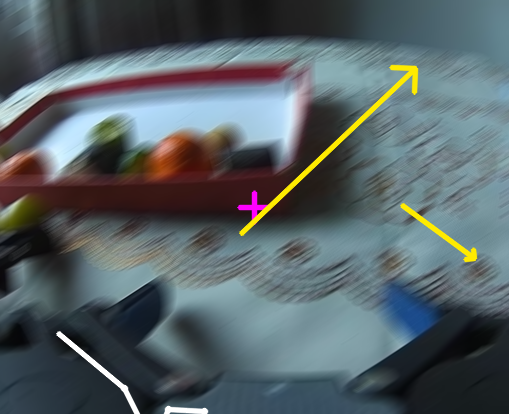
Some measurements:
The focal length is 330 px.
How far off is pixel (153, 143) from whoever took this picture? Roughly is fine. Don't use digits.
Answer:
Eleven inches.
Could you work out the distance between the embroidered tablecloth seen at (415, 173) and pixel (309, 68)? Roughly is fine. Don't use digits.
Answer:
Ten inches.
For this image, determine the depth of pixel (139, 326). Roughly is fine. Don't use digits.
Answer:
Four inches.
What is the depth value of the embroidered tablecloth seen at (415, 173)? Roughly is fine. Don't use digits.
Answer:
Nine inches.
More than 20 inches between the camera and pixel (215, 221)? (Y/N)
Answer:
N.
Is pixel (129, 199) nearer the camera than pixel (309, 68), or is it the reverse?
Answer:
Pixel (129, 199).
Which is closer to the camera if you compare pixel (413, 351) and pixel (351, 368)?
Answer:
Pixel (413, 351).
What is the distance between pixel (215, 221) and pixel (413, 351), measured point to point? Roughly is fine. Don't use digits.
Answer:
Six inches.
